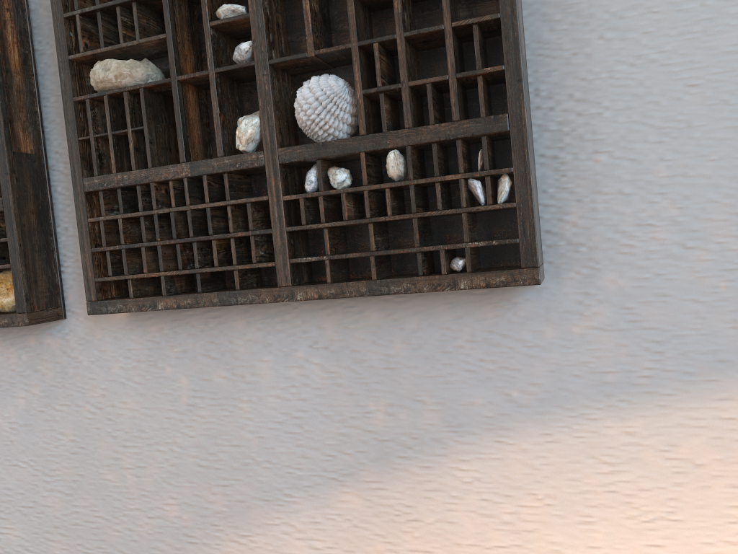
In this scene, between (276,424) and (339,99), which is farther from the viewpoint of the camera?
(276,424)

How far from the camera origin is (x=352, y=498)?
649mm

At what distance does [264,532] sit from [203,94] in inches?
18.4

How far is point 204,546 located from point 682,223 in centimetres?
59

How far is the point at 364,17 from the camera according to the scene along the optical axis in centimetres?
59

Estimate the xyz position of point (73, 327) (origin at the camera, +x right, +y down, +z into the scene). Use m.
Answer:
(-0.35, 0.06, 0.76)

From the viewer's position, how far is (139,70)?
640mm

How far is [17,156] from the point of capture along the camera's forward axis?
27.9 inches

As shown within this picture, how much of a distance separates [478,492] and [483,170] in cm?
30

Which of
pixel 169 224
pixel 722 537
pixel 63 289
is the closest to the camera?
pixel 722 537

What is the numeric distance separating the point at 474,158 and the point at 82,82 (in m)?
0.42

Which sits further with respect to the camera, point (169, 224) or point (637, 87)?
point (169, 224)

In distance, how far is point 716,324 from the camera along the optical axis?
21.2 inches

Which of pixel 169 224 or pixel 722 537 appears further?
pixel 169 224

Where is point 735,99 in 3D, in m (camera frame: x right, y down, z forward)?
(0.30, -0.14, 0.53)

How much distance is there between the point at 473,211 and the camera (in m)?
0.54

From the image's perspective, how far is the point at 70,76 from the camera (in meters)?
0.66

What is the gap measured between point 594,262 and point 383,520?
326 mm

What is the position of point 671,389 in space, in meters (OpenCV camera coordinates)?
(0.26, 0.10, 0.55)

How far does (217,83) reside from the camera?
61 centimetres

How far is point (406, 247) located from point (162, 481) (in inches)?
15.3

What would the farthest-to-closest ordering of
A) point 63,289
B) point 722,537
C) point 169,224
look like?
point 63,289 → point 169,224 → point 722,537

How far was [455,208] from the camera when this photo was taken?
0.60 m
